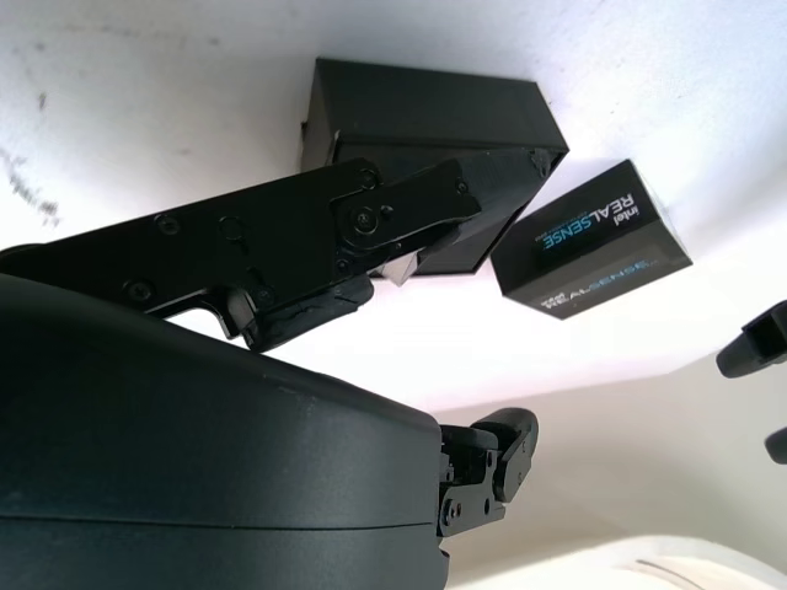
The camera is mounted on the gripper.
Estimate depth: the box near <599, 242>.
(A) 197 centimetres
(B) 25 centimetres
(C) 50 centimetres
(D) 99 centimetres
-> (B)
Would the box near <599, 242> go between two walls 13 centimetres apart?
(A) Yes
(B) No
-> (A)
